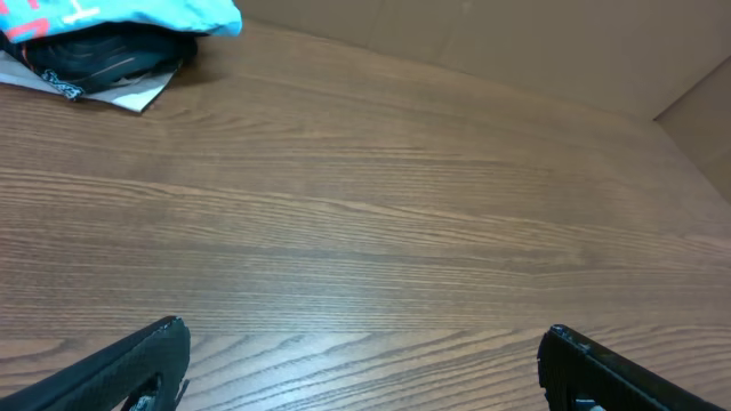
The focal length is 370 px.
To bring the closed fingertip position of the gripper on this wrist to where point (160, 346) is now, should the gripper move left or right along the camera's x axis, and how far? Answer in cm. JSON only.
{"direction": "left", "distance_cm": 4.5}

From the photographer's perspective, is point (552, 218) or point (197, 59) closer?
point (197, 59)

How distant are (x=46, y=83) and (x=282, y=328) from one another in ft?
1.22

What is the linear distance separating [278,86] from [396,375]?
42.2 cm

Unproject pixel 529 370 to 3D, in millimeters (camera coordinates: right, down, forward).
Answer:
(177, 178, 401)

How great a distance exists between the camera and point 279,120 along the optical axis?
50.4 cm

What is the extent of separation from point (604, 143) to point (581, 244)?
0.36 metres

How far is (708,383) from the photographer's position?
47.7 cm

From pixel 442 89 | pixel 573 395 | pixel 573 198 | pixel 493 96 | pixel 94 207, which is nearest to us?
pixel 573 395

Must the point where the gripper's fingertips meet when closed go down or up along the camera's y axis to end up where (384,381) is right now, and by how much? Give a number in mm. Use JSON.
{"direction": "down", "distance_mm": 129}

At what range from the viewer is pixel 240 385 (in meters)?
0.30

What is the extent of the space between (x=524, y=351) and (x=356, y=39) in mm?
576

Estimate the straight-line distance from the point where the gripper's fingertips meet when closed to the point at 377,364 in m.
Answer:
0.28

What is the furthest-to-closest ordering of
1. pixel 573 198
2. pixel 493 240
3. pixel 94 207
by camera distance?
pixel 573 198 > pixel 493 240 > pixel 94 207

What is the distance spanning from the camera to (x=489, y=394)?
14.56 inches

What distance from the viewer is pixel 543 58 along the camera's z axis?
30.29 inches

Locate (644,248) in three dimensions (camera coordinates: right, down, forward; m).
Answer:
(0.464, 0.070, 0.612)

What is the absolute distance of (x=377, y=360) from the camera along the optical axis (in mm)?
353

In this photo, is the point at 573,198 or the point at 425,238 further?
the point at 573,198

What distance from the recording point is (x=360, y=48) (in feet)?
2.27

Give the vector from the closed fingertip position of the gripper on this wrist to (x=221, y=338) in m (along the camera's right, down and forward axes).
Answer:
(-0.125, 0.080, 0.223)

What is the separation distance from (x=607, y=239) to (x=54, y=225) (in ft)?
2.35

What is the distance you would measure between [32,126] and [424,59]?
616mm

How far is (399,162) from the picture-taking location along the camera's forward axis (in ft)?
1.75

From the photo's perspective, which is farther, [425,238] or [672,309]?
[672,309]

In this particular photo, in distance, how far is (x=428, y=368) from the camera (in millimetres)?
365

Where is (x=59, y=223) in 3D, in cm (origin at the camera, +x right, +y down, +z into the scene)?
(-27.7, 1.5, 33.1)
